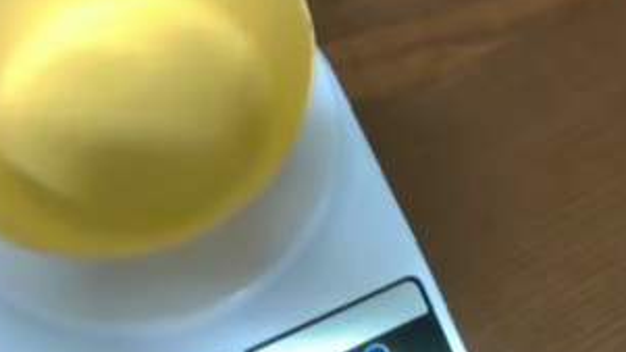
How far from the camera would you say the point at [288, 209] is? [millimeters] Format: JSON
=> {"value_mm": 238}
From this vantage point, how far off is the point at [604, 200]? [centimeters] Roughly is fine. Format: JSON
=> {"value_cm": 28}
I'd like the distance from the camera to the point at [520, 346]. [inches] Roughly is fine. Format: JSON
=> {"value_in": 10}
